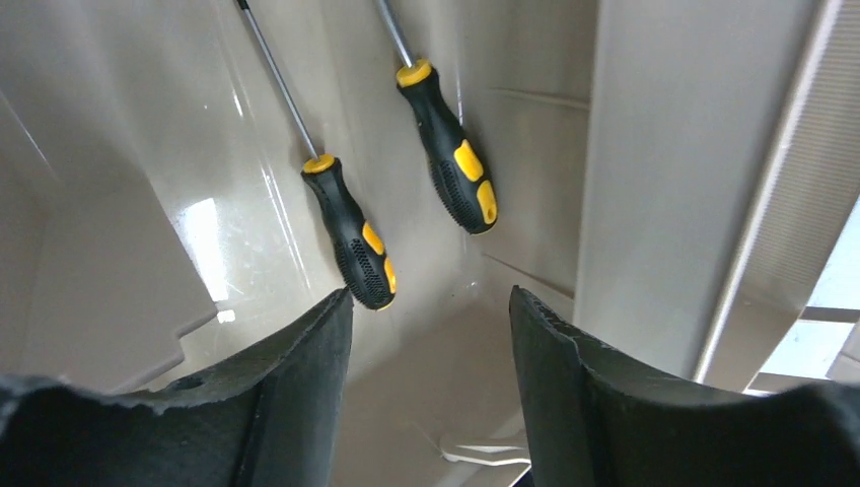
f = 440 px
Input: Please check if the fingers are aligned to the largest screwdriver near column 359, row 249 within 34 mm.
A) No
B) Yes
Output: A)
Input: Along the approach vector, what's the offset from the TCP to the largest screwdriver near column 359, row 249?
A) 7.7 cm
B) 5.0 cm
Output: B)
